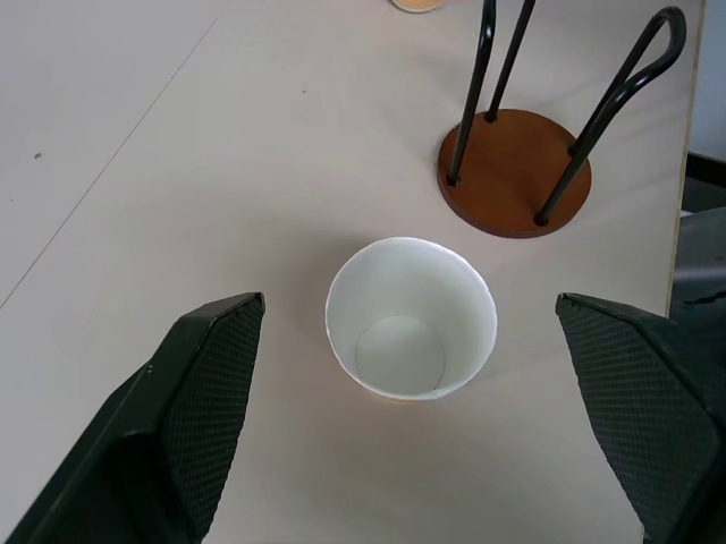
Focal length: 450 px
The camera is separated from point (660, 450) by 6.9 cm.
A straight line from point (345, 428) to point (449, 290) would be 9.6 cm long.
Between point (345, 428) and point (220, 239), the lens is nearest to point (345, 428).
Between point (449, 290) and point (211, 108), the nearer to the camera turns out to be point (449, 290).
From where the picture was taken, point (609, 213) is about 30.5 cm away.
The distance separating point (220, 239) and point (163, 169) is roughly 7.8 cm.
